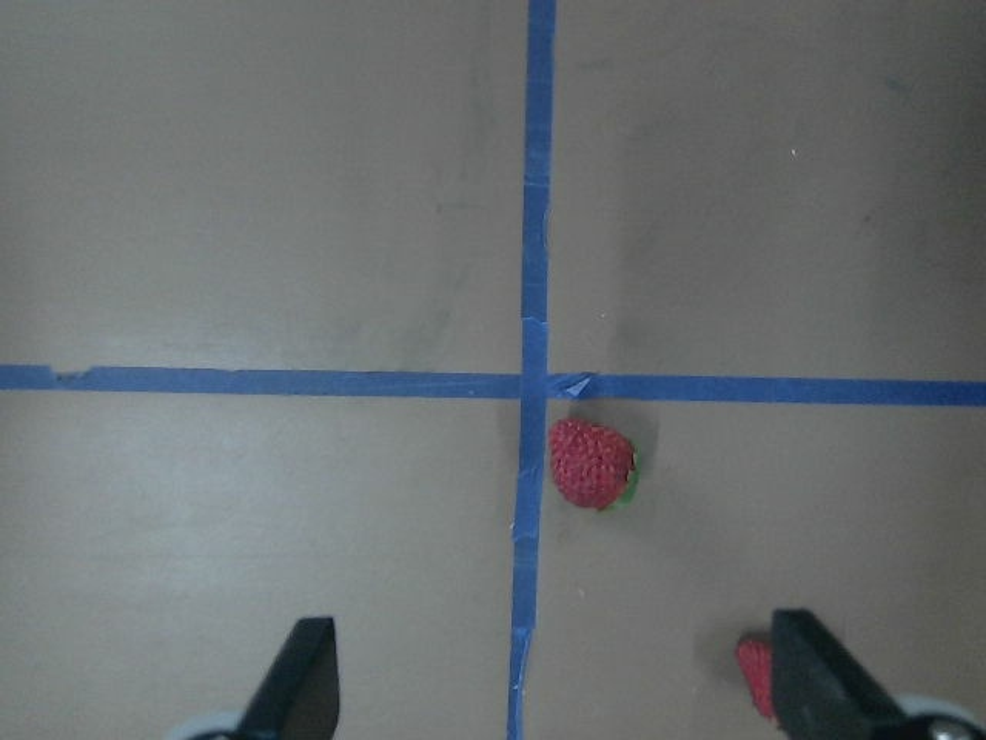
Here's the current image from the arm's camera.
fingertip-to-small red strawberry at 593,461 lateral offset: right 2 centimetres
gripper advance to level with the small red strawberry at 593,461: 10 centimetres
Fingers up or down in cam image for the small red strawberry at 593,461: up
